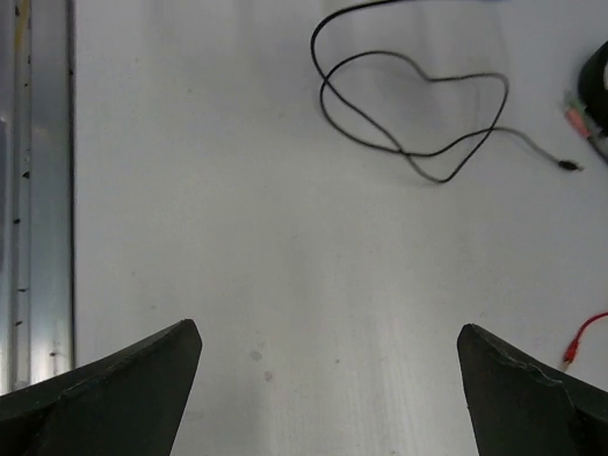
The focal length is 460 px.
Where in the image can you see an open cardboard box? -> This image doesn't seem to have an open cardboard box in it.
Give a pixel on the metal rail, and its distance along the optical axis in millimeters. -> (21, 174), 262 mm
